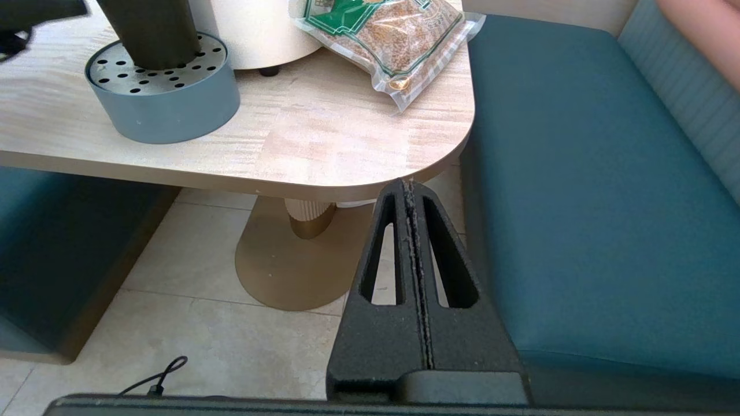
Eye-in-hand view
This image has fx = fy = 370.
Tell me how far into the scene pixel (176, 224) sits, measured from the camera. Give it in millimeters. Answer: Close to 1125 mm.
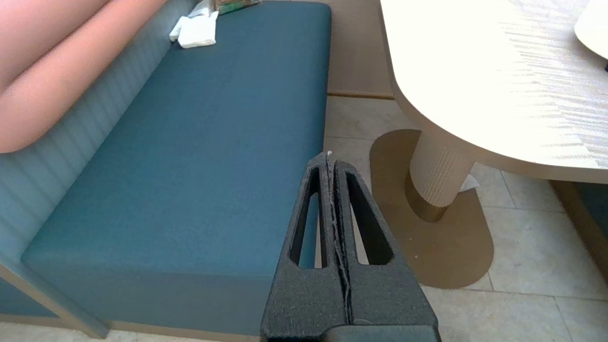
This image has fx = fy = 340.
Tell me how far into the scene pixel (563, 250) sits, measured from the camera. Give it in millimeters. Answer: Close to 1227 mm.
